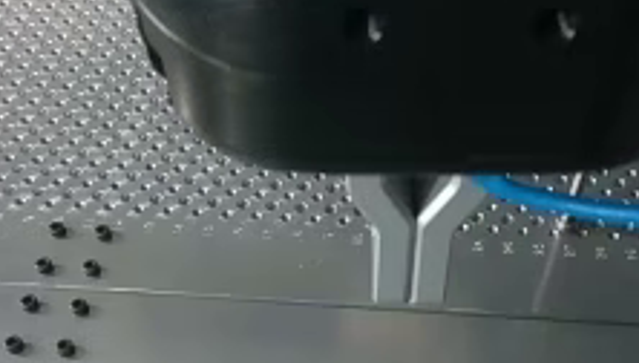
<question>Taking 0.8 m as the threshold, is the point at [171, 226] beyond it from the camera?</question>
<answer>No.</answer>
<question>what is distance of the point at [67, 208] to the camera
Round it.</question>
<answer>Around 0.60 m.</answer>
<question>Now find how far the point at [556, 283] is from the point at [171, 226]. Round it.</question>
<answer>Around 0.25 m.</answer>
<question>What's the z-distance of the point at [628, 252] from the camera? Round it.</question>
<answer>Around 0.57 m.</answer>
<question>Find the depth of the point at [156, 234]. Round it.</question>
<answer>Around 0.58 m.</answer>
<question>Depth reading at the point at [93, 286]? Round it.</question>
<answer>Around 0.55 m.</answer>
